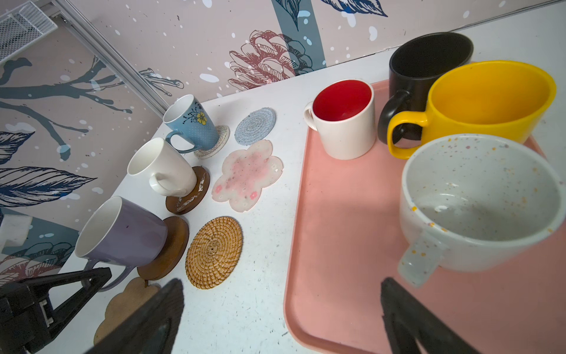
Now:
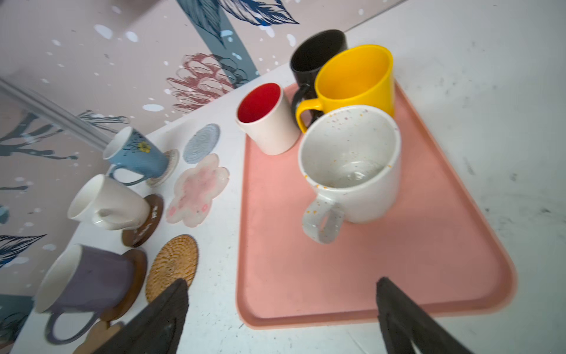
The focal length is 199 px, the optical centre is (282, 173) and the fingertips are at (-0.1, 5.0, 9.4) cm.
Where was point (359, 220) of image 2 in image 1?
[453, 268]
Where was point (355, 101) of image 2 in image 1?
[487, 130]
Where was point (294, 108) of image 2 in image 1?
[384, 116]
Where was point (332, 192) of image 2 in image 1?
[452, 239]
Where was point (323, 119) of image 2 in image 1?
[438, 141]
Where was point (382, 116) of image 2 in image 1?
[534, 160]
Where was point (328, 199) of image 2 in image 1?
[438, 242]
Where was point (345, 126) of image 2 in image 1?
[460, 155]
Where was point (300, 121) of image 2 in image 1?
[391, 133]
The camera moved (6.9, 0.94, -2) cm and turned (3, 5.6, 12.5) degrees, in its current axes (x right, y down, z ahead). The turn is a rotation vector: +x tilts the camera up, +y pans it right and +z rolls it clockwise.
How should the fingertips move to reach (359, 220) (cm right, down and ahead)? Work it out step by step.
In image 1: (453, 268)
Lens distortion: small
With the camera's turn undone = (453, 268) rotated by (-3, -5.6, -12.5) degrees = (441, 238)
Disparity in x = 441 - 359 = 82 px
Pixels from centre = 441 - 282 = 159 px
Depth = (focal length * move right - pixels from centre * move ahead) / disparity = (199 * 6.9 - 159 * (-2)) / 82 = (1373.1 - (-318)) / 82 = 1691.1 / 82 = 20.6 cm
Right of the camera: about 8.0 cm
Down from the camera: about 4.6 cm
Offset = (right, down, depth) - fingertips = (8.0, 4.6, 20.6) - (-0.1, 5.0, 9.4) = (8.1, -0.4, 11.2) cm
Between the fingers? no
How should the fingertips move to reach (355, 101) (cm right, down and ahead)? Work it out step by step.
In image 1: (487, 130)
Lens distortion: small
With the camera's turn undone = (487, 130) rotated by (-3, -5.6, -12.5) degrees = (437, 107)
Disparity in x = 437 - 355 = 82 px
Pixels from centre = 437 - 282 = 155 px
Depth = (focal length * move right - pixels from centre * move ahead) / disparity = (199 * 6.9 - 155 * (-2)) / 82 = (1373.1 - (-310)) / 82 = 1683.1 / 82 = 20.5 cm
Right of the camera: about 7.5 cm
Down from the camera: about -6.9 cm
Offset = (right, down, depth) - fingertips = (7.5, -6.9, 20.5) - (-0.1, 5.0, 9.4) = (7.6, -11.9, 11.1) cm
Between the fingers? no
